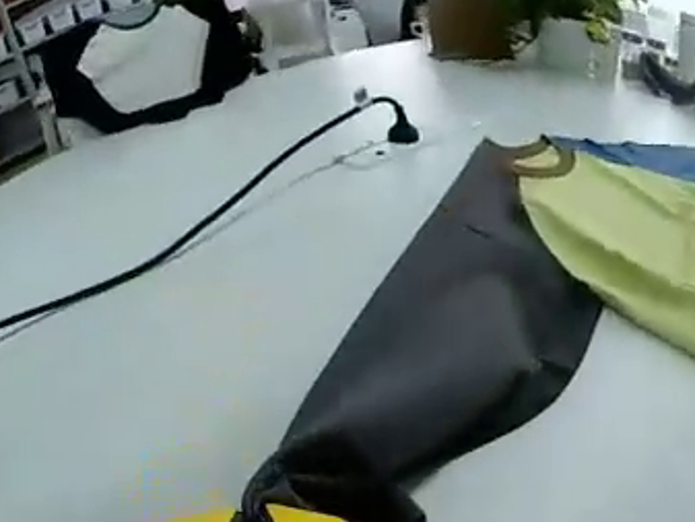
> How much further away from here is pixel x=500, y=85 than pixel x=34, y=388, in centimetres? A rough figure will do.
48 cm
> What's the z-distance of pixel x=384, y=362 from the camera, in centimetres? A rough figure will do.
22 cm
> Please tell me the depth of pixel x=48, y=271 as seen from the camera. Answer in centimetres. A rough figure will do.
36 cm
> State how much farther from the camera pixel x=201, y=34 is than pixel x=137, y=199. Answer in centimetres. A rough figure will do.
44 cm
